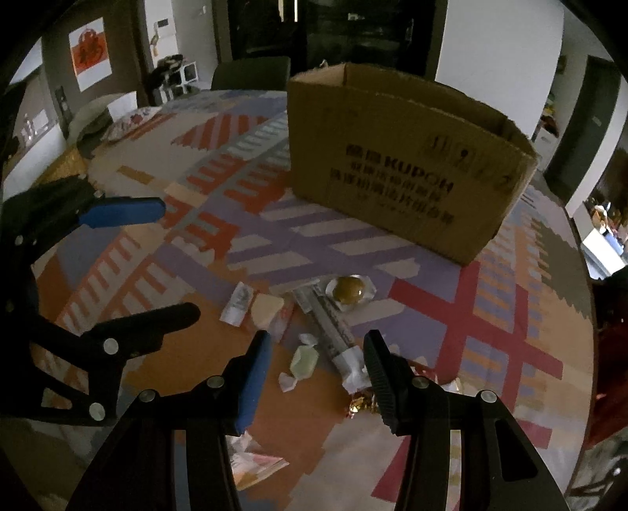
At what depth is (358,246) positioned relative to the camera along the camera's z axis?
0.253 metres

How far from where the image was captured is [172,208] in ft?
0.953

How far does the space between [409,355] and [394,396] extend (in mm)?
134

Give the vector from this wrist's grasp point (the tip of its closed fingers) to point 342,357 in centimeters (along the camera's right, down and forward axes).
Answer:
(1.7, 3.0, 4.6)

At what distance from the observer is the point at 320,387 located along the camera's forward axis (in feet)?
0.579

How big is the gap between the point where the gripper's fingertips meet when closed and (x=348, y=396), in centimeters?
7.9

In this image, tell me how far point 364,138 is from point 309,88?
6.7cm

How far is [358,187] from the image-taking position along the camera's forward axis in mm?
234

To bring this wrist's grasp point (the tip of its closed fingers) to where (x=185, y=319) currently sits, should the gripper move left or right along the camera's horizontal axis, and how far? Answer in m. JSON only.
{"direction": "left", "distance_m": 0.062}

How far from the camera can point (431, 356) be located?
188 millimetres

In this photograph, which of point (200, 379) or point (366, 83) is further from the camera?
point (366, 83)

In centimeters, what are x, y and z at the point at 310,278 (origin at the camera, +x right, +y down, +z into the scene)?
(-0.7, 0.7, 23.1)

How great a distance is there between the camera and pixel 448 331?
7.89 inches

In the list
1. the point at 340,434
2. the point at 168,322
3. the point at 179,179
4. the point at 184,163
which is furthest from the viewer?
the point at 184,163

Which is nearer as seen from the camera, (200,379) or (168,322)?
(168,322)

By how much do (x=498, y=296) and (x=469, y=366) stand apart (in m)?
0.096

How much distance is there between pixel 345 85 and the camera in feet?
0.857

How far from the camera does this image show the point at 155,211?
12.4 centimetres

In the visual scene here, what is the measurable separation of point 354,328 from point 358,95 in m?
0.196

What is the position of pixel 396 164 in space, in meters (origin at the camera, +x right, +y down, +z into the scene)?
(0.069, -0.093, 0.191)

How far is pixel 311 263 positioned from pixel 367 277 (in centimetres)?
5.8

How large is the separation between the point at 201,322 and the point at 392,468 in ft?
0.688

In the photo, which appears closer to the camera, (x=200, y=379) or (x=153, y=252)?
(x=200, y=379)

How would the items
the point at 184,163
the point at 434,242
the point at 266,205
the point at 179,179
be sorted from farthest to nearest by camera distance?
the point at 184,163, the point at 179,179, the point at 266,205, the point at 434,242

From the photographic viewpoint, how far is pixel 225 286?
0.740 ft

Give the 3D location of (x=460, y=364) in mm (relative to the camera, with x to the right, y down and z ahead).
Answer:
(131, 86, 182)

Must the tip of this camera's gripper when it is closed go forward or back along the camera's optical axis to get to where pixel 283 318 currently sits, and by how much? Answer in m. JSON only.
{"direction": "forward", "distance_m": 0.079}
